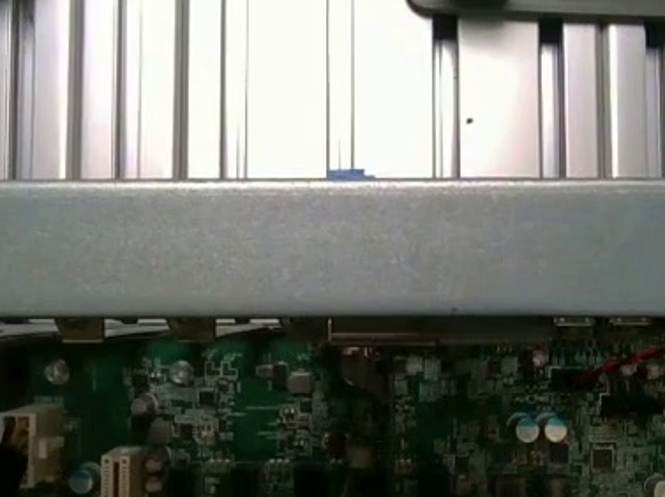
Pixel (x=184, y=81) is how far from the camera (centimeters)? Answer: The depth is 26.0 cm.
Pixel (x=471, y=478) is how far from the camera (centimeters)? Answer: The depth is 22.7 cm.
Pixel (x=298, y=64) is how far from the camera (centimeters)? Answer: The depth is 26.2 cm.
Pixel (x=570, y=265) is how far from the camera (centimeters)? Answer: The depth is 8.3 cm.
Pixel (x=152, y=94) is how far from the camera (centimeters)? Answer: The depth is 26.0 cm.
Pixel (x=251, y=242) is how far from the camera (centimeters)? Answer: The depth is 8.3 cm.
